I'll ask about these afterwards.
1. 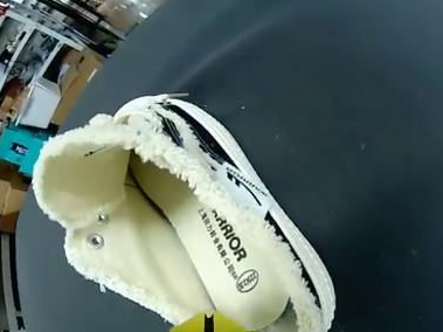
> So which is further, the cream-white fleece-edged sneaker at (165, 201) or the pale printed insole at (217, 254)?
cream-white fleece-edged sneaker
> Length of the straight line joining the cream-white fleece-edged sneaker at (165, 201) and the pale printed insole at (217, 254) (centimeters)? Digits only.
6.3
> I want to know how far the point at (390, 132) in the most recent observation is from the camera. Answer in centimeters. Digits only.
14.2
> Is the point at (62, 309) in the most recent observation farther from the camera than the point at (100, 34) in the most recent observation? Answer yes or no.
no
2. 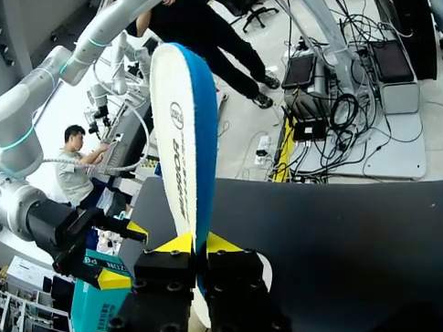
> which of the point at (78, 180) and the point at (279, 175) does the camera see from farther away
point at (78, 180)
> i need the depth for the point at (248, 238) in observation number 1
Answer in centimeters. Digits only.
10.4
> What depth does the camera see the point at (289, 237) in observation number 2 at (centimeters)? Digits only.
24.4
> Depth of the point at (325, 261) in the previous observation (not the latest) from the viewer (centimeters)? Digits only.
13.8
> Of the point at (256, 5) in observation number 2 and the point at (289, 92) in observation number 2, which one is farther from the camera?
point at (256, 5) in observation number 2
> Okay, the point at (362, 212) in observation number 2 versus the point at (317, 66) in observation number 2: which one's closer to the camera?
point at (362, 212) in observation number 2
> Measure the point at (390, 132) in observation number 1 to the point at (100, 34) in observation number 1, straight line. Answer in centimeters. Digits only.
280.1
